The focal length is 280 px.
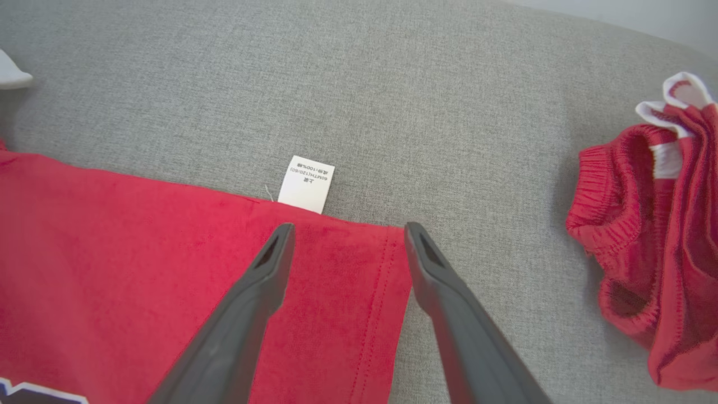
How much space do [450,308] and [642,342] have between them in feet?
0.46

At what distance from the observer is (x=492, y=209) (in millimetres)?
167

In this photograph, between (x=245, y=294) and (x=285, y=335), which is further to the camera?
(x=285, y=335)

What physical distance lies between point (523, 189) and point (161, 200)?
8.42 inches

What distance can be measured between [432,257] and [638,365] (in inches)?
6.49

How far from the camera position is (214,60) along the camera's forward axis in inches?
7.33

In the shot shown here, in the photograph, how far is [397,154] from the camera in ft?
0.56

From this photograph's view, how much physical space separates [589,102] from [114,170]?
31.9cm

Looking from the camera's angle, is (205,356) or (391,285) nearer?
(205,356)

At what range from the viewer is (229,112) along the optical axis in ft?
0.57

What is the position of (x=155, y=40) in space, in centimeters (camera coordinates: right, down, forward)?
(-14.4, -13.1, 19.0)

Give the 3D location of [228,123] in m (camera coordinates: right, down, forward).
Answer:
(-0.082, -0.063, 0.173)

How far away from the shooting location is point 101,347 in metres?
0.14

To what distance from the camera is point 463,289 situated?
7.7 centimetres

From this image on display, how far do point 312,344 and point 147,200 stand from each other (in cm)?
12.1

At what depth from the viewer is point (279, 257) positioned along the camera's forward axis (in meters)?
0.09

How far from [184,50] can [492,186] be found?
0.742ft

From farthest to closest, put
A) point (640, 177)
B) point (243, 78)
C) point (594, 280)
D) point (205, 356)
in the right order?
point (243, 78)
point (594, 280)
point (640, 177)
point (205, 356)

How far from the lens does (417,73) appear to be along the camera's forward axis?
0.19 metres

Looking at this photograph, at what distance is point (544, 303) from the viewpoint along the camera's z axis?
156 mm

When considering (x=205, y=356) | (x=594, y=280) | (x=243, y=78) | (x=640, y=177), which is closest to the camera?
(x=205, y=356)

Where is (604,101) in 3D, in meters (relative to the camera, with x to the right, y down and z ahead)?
(0.179, -0.089, 0.194)

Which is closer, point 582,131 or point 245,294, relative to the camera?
point 245,294
